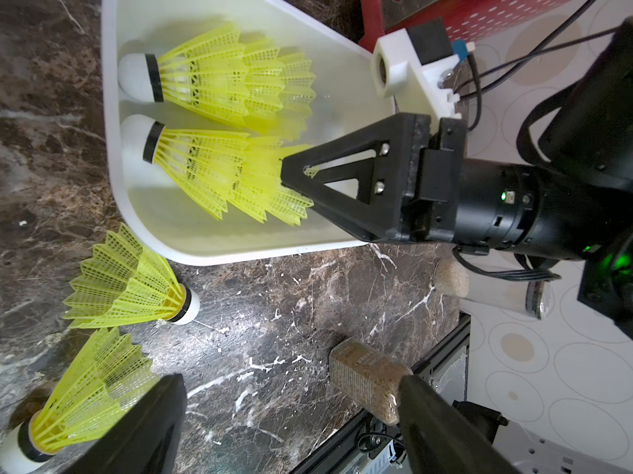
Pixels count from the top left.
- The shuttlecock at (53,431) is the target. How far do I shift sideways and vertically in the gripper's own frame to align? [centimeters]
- left: 13.5 cm and down: 7.3 cm
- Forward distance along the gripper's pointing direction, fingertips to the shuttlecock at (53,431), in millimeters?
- 25 mm
